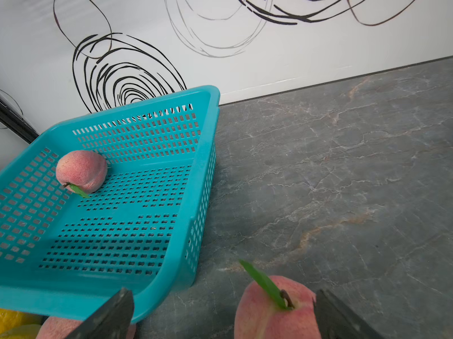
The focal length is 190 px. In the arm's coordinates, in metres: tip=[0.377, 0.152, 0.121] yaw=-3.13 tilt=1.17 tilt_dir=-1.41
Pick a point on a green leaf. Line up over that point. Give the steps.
Green leaf: pixel (74, 187)
Going straight down, the gripper lands at: (250, 294)
Error right in the picture: about -0.301 m
Error up in the picture: about 0.161 m
Picture right, in the arm's axes = (cos(yaw), sin(yaw)) = (cos(-3.13), sin(-3.13)) = (-1.000, -0.012)
Picture up, in the arm's axes = (-sin(yaw), cos(yaw)) = (0.012, -1.000)
Move = error right * picture right + error up * picture up = -0.301 * (-1.000, -0.012) + 0.161 * (0.012, -1.000) = (0.303, -0.157) m
Goal = tip + move = (0.377, 0.152) + (0.303, -0.157) = (0.680, -0.005) m
Distance to move = sqrt(0.303^2 + (-0.157)^2) = 0.341 m
Lined up before moving (within 0.02 m)? 0.341 >= 0.02, so no
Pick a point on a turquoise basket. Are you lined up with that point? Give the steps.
Turquoise basket: pixel (51, 249)
Going straight down, the gripper lands at: (250, 294)
Error right in the picture: about -0.335 m
Error up in the picture: about 0.077 m
Picture right, in the arm's axes = (cos(yaw), sin(yaw)) = (cos(-3.13), sin(-3.13)) = (-1.000, -0.012)
Picture up, in the arm's axes = (-sin(yaw), cos(yaw)) = (0.012, -1.000)
Move = error right * picture right + error up * picture up = -0.335 * (-1.000, -0.012) + 0.077 * (0.012, -1.000) = (0.336, -0.073) m
Goal = tip + move = (0.377, 0.152) + (0.336, -0.073) = (0.713, 0.079) m
Distance to move = sqrt(0.336^2 + (-0.073)^2) = 0.344 m
Lined up (within 0.02 m)? 0.344 >= 0.02, so no
